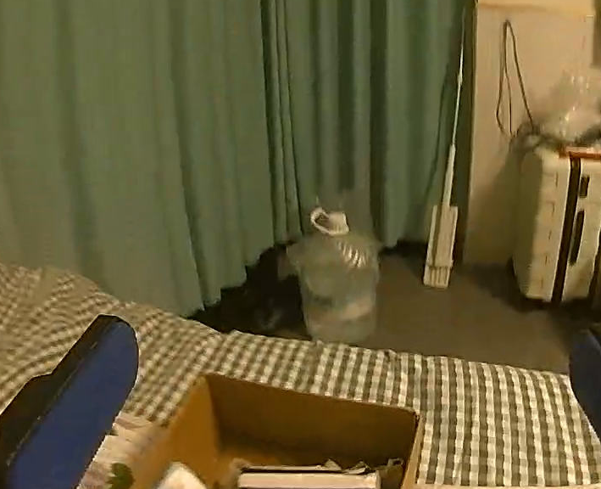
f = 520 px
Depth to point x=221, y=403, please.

about 53.4 centimetres

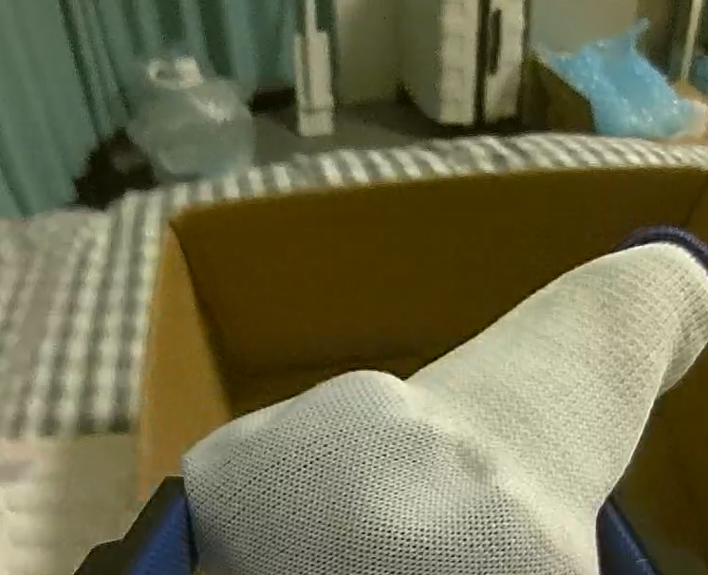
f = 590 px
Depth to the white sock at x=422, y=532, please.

about 8.4 centimetres

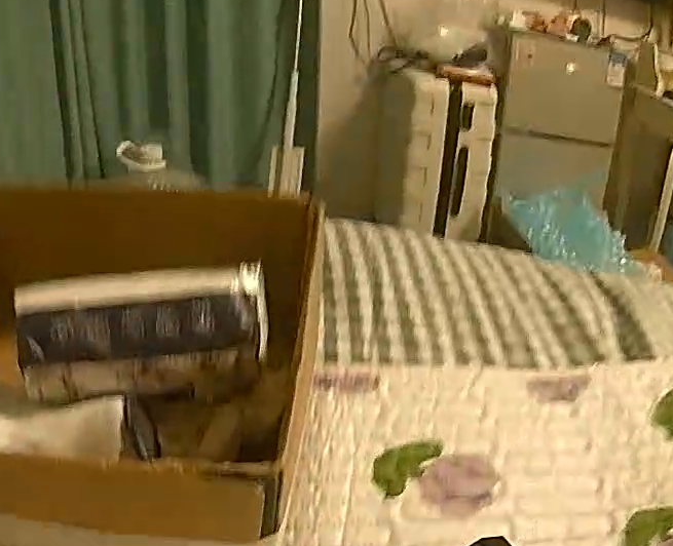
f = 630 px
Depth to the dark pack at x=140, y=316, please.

about 26.7 centimetres

